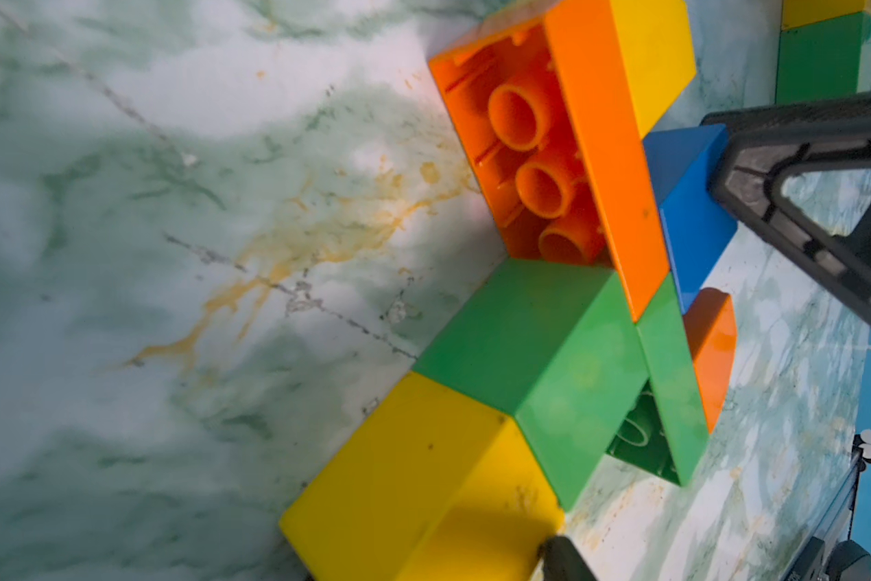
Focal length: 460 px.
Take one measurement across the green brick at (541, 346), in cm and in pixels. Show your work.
Physical size ~ 4.3 cm
Edges: (479, 289), (622, 420)
Size in pixels = sqrt((622 - 479)**2 + (420 - 289)**2) = 194 px
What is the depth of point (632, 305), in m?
0.104
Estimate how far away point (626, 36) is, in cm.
9.4
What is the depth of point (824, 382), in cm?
39.9
